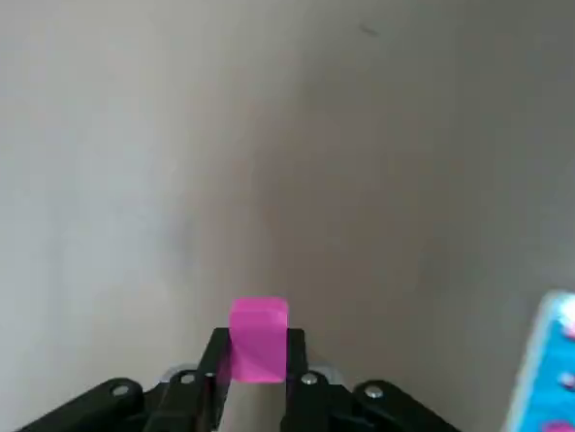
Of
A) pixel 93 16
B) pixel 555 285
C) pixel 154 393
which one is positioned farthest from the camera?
pixel 555 285

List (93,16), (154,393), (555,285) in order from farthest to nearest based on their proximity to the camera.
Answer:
(555,285)
(93,16)
(154,393)

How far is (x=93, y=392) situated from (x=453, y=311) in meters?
0.19

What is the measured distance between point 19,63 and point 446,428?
0.786ft

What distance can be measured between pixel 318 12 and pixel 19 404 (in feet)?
0.94

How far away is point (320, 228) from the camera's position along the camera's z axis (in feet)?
0.67

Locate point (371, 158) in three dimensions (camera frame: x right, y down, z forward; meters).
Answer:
(0.044, -0.030, 0.199)

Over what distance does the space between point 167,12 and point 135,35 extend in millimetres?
20

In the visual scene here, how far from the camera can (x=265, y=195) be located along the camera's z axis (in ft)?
0.66

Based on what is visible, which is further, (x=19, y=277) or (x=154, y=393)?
(x=19, y=277)

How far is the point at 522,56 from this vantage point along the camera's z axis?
18.9 centimetres

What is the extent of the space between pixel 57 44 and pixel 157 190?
8.7 centimetres

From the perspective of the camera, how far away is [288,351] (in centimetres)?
12.6

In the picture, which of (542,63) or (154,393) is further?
(542,63)

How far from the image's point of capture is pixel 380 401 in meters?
0.10

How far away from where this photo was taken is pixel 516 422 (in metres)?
0.22

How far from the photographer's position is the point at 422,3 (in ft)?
0.60

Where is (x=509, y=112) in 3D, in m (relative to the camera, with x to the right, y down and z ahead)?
(0.113, -0.053, 0.194)

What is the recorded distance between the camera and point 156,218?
20.5 centimetres

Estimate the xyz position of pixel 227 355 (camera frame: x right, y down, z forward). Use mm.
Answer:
(-22, 51, 136)

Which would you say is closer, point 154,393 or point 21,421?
point 154,393

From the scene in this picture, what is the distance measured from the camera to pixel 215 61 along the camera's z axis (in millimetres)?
190
